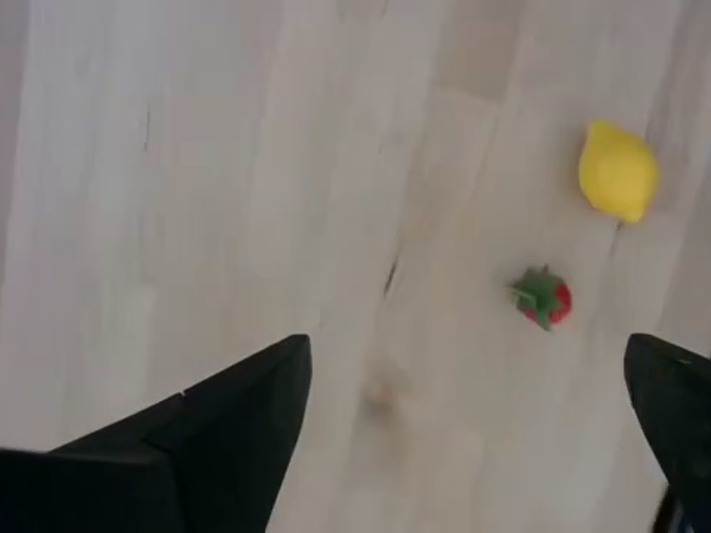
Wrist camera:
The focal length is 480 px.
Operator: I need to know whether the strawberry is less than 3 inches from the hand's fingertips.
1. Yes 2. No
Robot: 2
